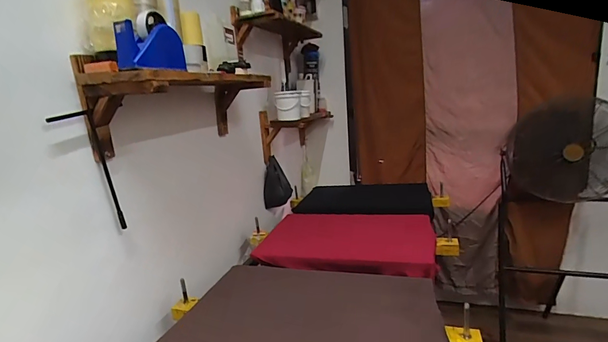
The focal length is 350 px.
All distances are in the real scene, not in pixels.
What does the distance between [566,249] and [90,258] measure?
2.301 meters

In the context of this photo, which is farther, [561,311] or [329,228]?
[561,311]

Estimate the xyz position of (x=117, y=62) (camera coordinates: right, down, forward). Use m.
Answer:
(-0.391, -0.226, 0.720)

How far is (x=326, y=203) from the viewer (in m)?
1.812

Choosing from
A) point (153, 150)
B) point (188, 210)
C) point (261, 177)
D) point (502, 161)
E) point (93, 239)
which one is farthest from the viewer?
point (502, 161)

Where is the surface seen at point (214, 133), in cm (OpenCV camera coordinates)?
(-35.2, -14.8, 135.1)

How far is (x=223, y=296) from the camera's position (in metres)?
0.992

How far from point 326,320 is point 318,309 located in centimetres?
5.1

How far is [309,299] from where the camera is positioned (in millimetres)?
966

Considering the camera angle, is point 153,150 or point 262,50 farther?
point 262,50

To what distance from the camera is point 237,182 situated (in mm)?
1606

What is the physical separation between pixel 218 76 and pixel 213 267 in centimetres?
100.9

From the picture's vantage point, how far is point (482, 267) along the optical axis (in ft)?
6.674

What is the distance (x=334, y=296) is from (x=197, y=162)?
2.670 ft

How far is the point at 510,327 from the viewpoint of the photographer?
1.974 m

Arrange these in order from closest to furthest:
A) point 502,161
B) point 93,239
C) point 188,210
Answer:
point 93,239, point 188,210, point 502,161

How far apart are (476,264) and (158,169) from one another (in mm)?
1801

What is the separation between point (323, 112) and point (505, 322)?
5.202ft

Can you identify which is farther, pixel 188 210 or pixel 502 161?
pixel 502 161

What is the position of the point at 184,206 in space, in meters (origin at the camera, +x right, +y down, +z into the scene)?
(-0.525, 0.156, 1.506)

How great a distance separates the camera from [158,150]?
52.11 inches

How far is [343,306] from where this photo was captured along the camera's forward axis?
92.6cm

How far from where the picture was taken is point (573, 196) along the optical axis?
6.174 ft
